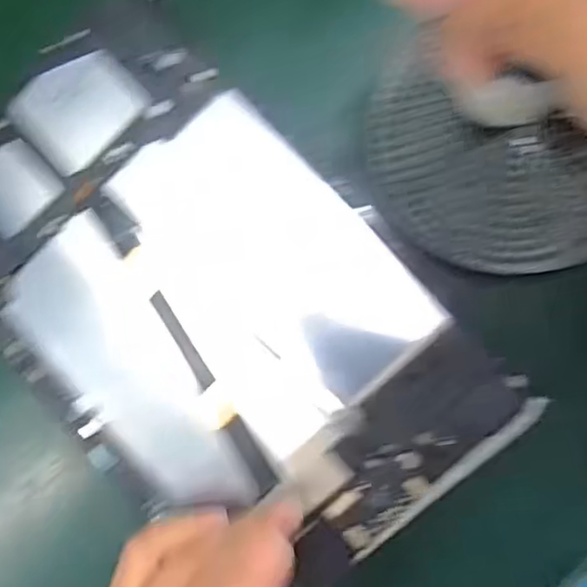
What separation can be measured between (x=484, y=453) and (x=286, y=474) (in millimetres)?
79

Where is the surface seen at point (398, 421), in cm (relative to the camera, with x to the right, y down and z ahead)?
(4.0, 5.2, 26.5)

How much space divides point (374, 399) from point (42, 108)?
183 mm

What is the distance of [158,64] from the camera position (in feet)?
0.894

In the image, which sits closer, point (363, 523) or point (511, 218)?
point (363, 523)

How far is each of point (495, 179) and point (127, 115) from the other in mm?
156

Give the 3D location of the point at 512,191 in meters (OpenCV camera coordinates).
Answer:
(0.089, -0.041, 0.291)

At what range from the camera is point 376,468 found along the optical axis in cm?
26.5

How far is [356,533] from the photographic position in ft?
0.869

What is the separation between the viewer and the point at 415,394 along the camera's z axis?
26.4 cm

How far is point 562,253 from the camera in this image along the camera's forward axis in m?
0.287

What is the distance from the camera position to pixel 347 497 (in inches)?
10.40

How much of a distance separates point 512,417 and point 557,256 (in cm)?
7.0

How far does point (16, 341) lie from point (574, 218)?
0.779ft

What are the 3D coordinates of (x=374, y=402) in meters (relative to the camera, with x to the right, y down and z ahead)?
(0.031, 0.044, 0.265)

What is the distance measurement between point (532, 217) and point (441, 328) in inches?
2.52

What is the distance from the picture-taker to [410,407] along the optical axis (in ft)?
0.870

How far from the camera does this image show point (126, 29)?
0.271m

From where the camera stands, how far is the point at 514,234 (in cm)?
29.0
